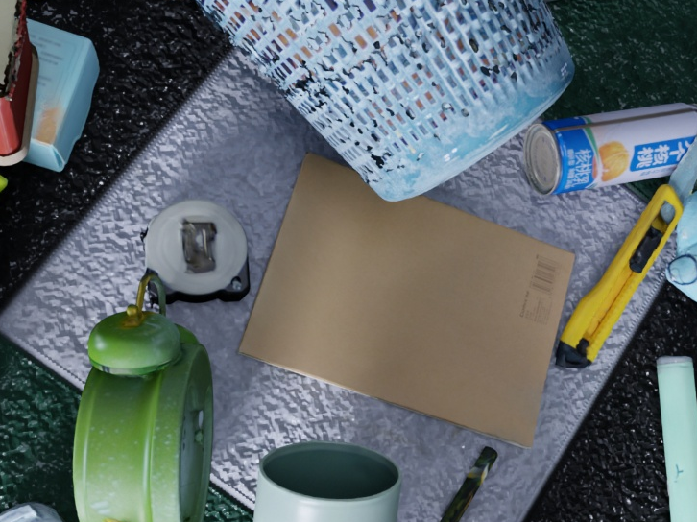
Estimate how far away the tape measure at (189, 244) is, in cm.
56.2
